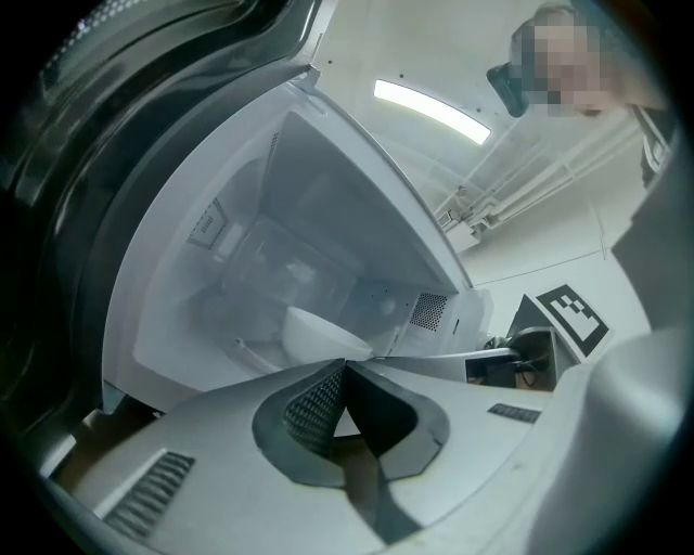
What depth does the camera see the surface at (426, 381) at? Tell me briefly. Approximately 6.9 centimeters.
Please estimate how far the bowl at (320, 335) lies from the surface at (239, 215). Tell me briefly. My estimate is 21.9 centimeters.
